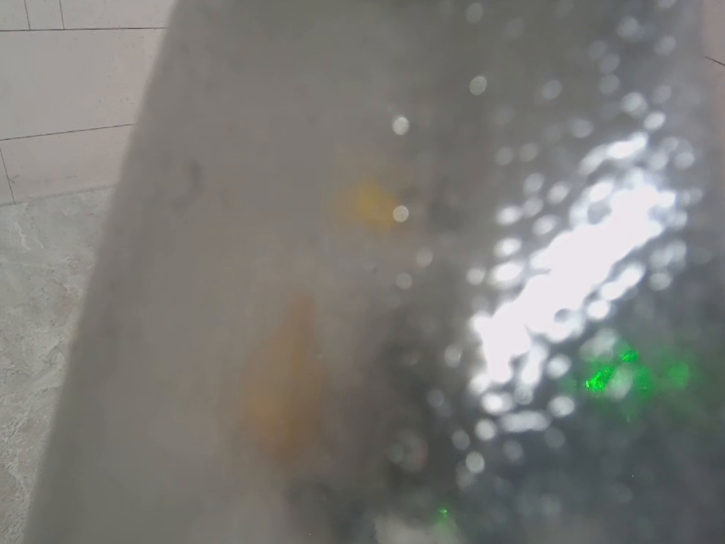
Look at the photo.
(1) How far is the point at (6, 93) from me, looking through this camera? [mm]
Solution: 579mm
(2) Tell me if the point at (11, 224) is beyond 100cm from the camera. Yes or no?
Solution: no
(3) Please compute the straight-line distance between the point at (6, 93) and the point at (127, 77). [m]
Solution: 0.149m
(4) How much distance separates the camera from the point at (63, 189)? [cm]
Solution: 61.5cm
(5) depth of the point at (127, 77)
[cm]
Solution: 65.6cm
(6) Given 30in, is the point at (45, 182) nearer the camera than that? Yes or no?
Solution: yes
